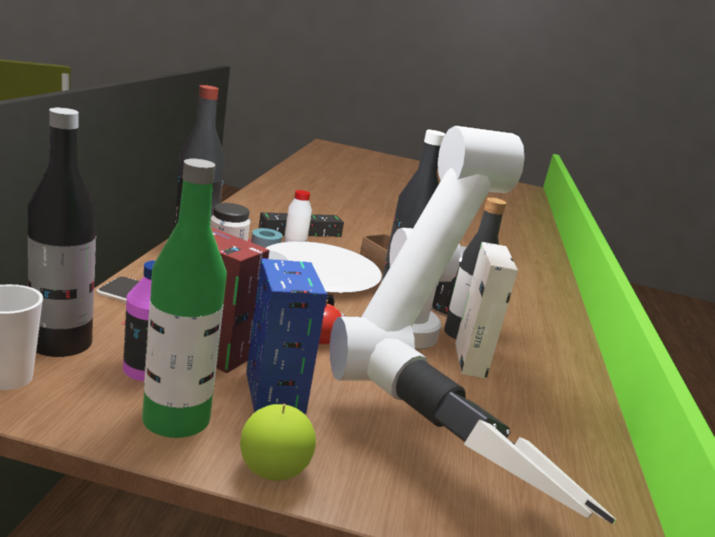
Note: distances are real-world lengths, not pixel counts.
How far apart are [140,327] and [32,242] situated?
0.527 ft

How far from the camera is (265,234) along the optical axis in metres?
1.344

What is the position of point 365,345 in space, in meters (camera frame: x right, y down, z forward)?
(0.010, 0.089, 0.776)

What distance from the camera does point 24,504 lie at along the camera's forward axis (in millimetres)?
1653

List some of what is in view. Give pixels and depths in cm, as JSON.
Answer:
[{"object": "bottle", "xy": [185, 315], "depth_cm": 68.0}, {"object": "box", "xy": [485, 310], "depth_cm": 94.1}]

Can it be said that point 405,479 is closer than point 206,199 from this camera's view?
No

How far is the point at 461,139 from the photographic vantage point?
82.6 cm

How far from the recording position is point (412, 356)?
2.485 ft

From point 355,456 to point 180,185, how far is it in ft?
1.932

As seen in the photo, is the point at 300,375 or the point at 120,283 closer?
the point at 300,375

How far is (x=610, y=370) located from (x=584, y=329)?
0.164 m

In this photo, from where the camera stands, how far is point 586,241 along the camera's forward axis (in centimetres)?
144.1

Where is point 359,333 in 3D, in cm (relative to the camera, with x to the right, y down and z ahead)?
(0.3, 7.6, 77.9)

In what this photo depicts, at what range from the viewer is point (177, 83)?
6.421 feet

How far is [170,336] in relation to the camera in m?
0.689

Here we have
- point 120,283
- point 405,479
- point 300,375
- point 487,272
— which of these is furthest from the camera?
point 120,283

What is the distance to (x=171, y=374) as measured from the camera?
70.5cm

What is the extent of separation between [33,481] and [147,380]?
1.184m
